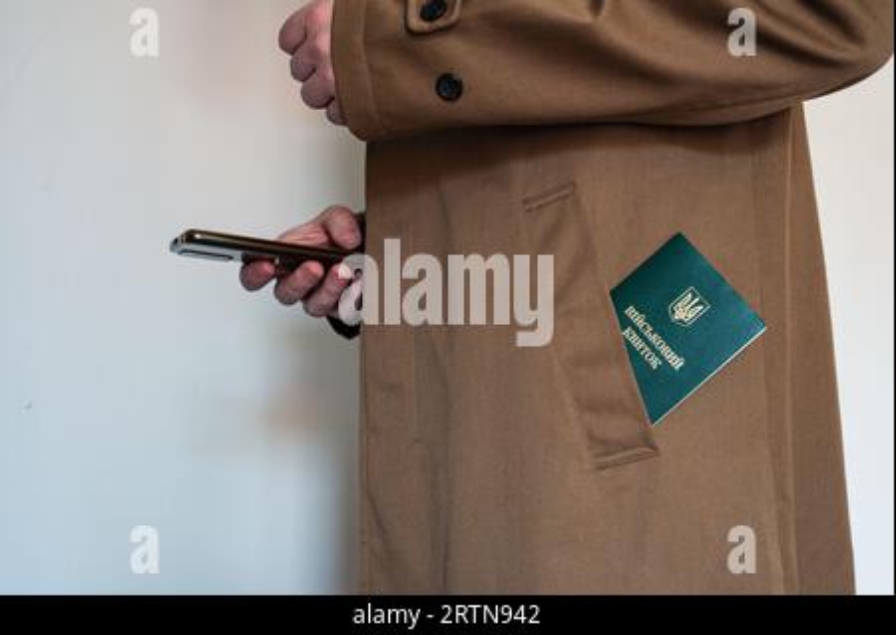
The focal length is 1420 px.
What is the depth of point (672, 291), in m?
0.98
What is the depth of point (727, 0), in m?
0.92
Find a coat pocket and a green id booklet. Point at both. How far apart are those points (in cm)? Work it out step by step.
Coat pocket: at (588, 333), depth ≈ 97.0 cm
Green id booklet: at (679, 325), depth ≈ 97.7 cm
Gap in the image plane ≈ 6.4 cm
Depth gap = 97.7 - 97.0 = 0.7 cm
Straight-line distance = √(gap in the image plane² + depth gap²) = √(6.4² + 0.7²) = 6.4 cm
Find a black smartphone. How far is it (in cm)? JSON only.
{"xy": [251, 249], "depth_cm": 109.1}
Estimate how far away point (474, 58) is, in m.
0.94
